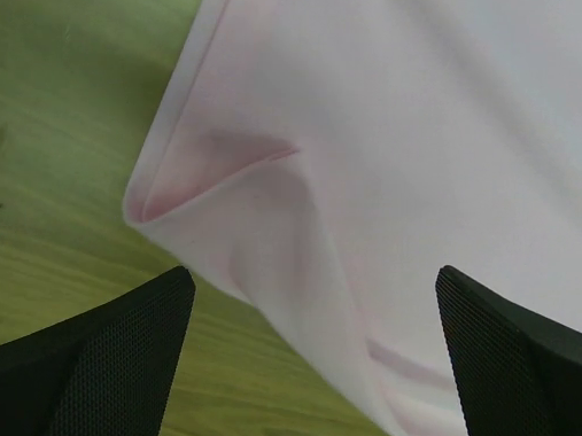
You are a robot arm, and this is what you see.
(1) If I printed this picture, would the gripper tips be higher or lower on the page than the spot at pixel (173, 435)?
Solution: higher
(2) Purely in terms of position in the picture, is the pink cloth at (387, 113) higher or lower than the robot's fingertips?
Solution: higher
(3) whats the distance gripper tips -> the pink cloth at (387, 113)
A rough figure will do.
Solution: 0.09 metres
